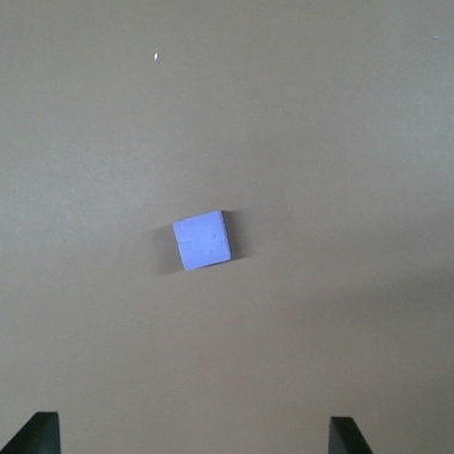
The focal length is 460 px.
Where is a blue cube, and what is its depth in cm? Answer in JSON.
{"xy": [200, 233], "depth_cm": 55.8}
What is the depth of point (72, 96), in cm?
59.9
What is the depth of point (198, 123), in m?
0.599
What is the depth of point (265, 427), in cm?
65.4
